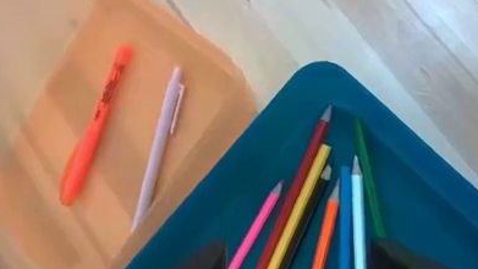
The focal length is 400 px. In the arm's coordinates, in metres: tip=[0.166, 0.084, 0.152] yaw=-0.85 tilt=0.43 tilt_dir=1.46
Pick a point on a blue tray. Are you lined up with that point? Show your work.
Blue tray: pixel (448, 224)
Where the gripper would land: (346, 201)
Gap right in the image ≈ 0.063 m
Gap up in the image ≈ -0.013 m
Image right, in the arm's axes = (cos(yaw), sin(yaw)) = (cos(-0.85), sin(-0.85)) = (0.660, -0.751)
Image up, in the arm's axes = (-sin(yaw), cos(yaw)) = (0.751, 0.660)
Move = gap right × image right + gap up × image up = 0.063 × (0.660, -0.751) + (-0.013) × (0.751, 0.660) = (0.032, -0.056) m
Goal = tip + move = (0.166, 0.084) + (0.032, -0.056) = (0.198, 0.028) m
Distance to move = √(0.032² + (-0.056)²) = 0.064 m
Lined up (within 0.02 m)? 0.064 ≥ 0.02, so no
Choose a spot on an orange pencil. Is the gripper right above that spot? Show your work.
Orange pencil: pixel (330, 213)
Where the gripper would land: (346, 201)
Gap right in the image ≈ -0.011 m
Gap up in the image ≈ -0.008 m
Image right, in the arm's axes = (cos(yaw), sin(yaw)) = (cos(-0.85), sin(-0.85)) = (0.660, -0.751)
Image up, in the arm's axes = (-sin(yaw), cos(yaw)) = (0.751, 0.660)
Move = gap right × image right + gap up × image up = -0.011 × (0.660, -0.751) + (-0.008) × (0.751, 0.660) = (-0.013, 0.003) m
Goal = tip + move = (0.166, 0.084) + (-0.013, 0.003) = (0.153, 0.087) m
Distance to move = √((-0.013)² + 0.003²) = 0.013 m
Lined up (within 0.02 m)? 0.013 < 0.02, so yes
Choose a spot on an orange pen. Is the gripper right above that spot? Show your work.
Orange pen: pixel (76, 174)
Where the gripper would land: (346, 201)
Gap right in the image ≈ -0.220 m
Gap up in the image ≈ 0.016 m
Image right, in the arm's axes = (cos(yaw), sin(yaw)) = (cos(-0.85), sin(-0.85)) = (0.660, -0.751)
Image up, in the arm's axes = (-sin(yaw), cos(yaw)) = (0.751, 0.660)
Move = gap right × image right + gap up × image up = -0.220 × (0.660, -0.751) + 0.016 × (0.751, 0.660) = (-0.133, 0.176) m
Goal = tip + move = (0.166, 0.084) + (-0.133, 0.176) = (0.033, 0.260) m
Distance to move = √((-0.133)² + 0.176²) = 0.221 m
Lined up (within 0.02 m)? 0.221 ≥ 0.02, so no
